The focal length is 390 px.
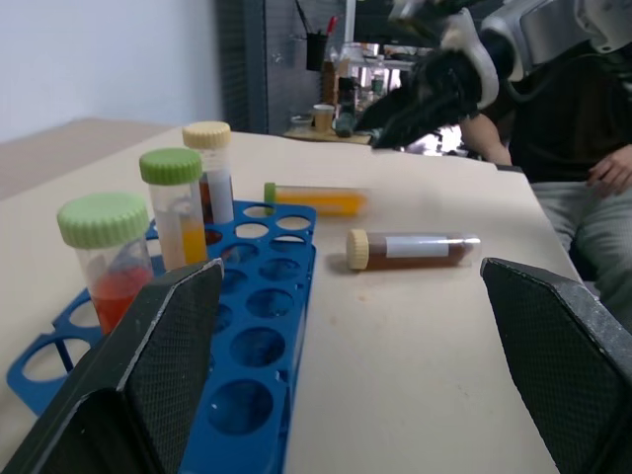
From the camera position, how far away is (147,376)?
0.201 feet

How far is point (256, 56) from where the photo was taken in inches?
42.10

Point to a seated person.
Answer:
[592,149]

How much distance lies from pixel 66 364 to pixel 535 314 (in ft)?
0.737

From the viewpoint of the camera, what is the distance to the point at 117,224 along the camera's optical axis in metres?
0.157

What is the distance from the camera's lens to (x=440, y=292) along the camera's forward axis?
12.42 inches

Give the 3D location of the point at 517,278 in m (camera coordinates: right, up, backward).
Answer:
(0.044, -0.009, -0.084)

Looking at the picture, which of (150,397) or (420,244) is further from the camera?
(420,244)

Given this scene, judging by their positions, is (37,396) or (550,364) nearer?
(550,364)

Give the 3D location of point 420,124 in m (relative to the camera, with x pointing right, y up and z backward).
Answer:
(0.094, 0.102, -0.352)

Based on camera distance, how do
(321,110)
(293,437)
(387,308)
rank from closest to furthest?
(293,437) → (387,308) → (321,110)

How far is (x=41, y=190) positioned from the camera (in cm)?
46.2

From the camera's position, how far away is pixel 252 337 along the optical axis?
8.21 inches

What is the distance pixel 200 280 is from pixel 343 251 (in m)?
0.283

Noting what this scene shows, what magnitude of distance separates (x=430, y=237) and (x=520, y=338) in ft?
0.864

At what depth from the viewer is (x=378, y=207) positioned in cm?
44.6

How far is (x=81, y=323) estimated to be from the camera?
22.6 cm

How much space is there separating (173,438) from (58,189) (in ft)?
1.638
